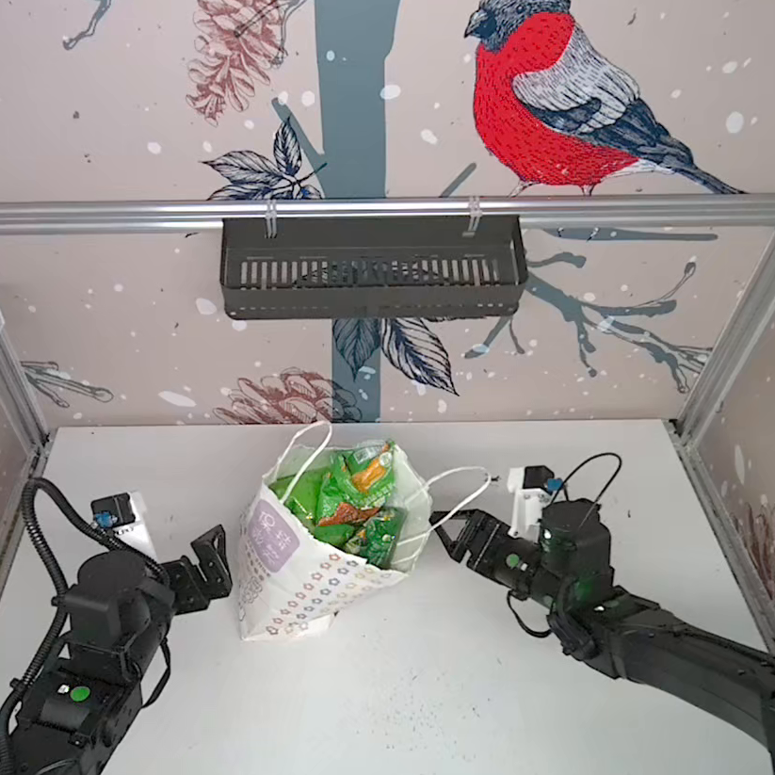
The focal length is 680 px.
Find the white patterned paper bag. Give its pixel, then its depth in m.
(323, 524), 0.875 m
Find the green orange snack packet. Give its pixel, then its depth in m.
(363, 480), 0.883 m
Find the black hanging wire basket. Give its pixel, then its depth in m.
(318, 268), 1.076 m
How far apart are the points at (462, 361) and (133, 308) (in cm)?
54.9
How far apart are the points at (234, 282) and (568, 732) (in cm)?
74.4
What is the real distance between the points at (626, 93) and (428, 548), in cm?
61.9
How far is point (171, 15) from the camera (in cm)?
79.4
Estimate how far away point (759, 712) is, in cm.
47.0
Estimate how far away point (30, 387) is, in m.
1.194
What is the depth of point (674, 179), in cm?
93.1
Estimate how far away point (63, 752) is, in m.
0.523
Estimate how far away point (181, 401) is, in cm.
122.1
